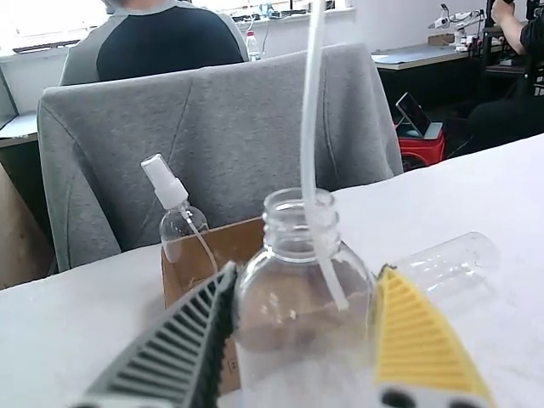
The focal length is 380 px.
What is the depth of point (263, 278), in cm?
11.5
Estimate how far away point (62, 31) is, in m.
1.82
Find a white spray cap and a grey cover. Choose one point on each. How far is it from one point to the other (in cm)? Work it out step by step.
White spray cap: at (171, 191), depth ≈ 32.3 cm
Grey cover: at (223, 123), depth ≈ 51.9 cm
Gap in the image plane ≈ 10.1 cm
Depth gap = 51.9 − 32.3 = 19.6 cm
Distance = √(gap in the image plane² + depth gap²) = √(10.1² + 19.6²) = 22.0 cm
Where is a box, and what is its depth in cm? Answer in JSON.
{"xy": [235, 242], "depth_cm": 40.2}
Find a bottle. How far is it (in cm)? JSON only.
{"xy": [304, 350], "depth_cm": 11.1}
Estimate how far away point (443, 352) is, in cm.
8.4
